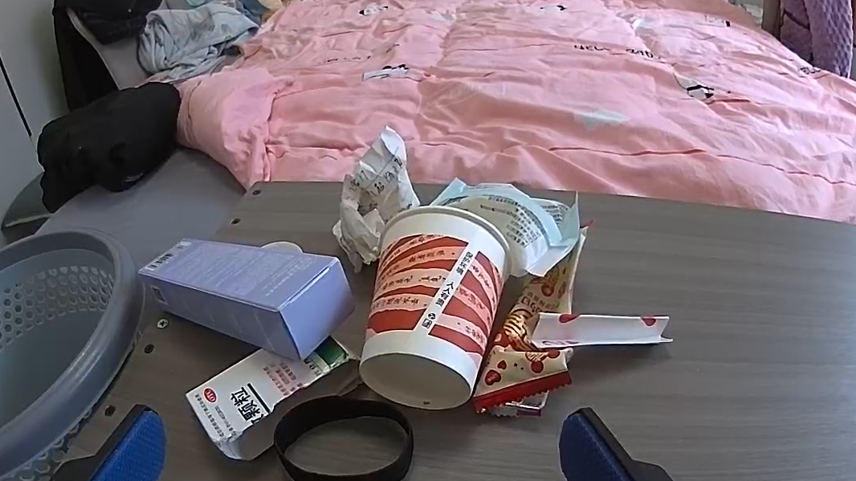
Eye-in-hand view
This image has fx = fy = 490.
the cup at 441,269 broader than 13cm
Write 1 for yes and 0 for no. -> 0
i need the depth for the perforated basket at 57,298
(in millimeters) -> Approximately 425mm
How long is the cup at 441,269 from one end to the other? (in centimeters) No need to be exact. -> Approximately 10cm
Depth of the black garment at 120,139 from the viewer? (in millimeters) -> Approximately 727mm
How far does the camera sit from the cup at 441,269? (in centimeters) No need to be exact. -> Approximately 22cm
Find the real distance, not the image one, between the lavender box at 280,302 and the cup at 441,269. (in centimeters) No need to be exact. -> Approximately 7cm
